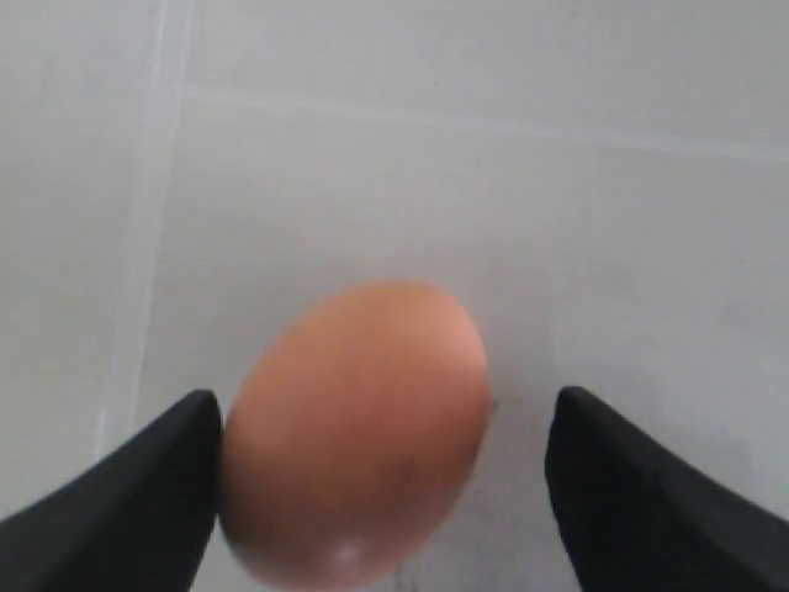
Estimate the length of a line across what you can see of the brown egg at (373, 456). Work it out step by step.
Actual span ≈ 4.3 cm
Edge pixels: (269, 352), (439, 522)
Span in pixels = √((439 - 269)² + (522 - 352)²) = 240 px
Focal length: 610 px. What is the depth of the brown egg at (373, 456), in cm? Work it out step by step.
Depth = focal length · actual span / span in pixels = 610 · 4.3 / 240 = 10.9 cm
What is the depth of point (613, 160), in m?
0.139
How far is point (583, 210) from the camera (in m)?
0.140
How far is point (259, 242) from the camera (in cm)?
15.6
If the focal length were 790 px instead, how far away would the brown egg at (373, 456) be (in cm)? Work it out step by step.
Depth = focal length · actual span / span in pixels = 790 · 4.3 / 240 = 14.2 cm
